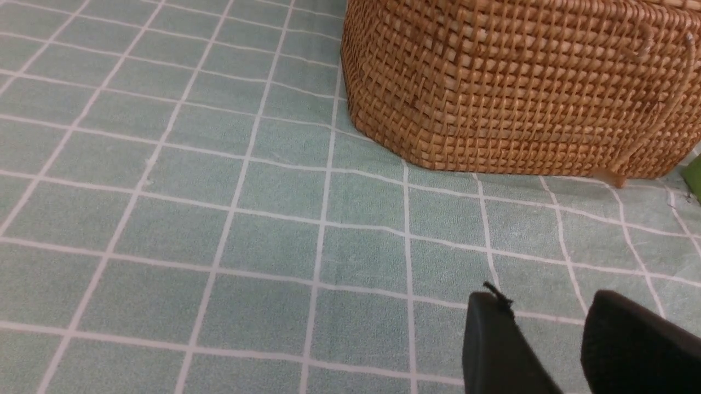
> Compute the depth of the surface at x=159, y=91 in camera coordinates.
Roughly 313 millimeters.
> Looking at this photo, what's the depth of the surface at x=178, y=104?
Roughly 309 millimeters.
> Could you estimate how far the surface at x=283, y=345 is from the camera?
Roughly 215 millimeters.
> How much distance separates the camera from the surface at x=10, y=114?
Roughly 274 millimeters.
